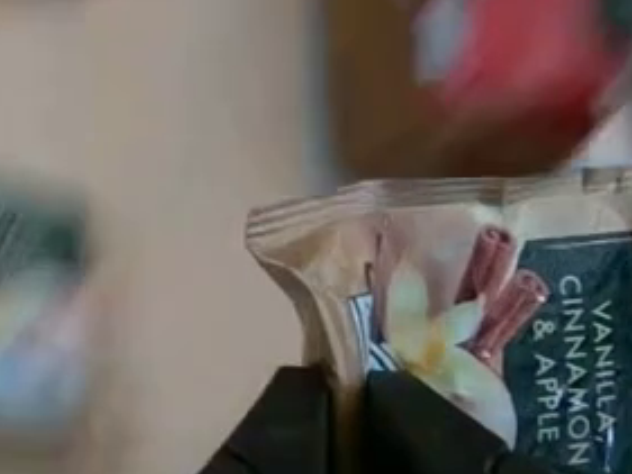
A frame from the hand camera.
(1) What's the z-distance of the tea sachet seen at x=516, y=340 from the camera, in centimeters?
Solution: 11.6 centimeters
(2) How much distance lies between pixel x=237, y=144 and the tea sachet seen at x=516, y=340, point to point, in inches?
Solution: 6.3 inches
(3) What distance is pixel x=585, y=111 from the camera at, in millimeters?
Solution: 265 millimeters
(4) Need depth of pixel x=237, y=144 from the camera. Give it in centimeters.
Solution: 25.5 centimeters
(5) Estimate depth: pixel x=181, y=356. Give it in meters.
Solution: 0.203 meters
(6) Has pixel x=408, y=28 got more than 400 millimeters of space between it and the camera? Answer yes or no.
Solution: no
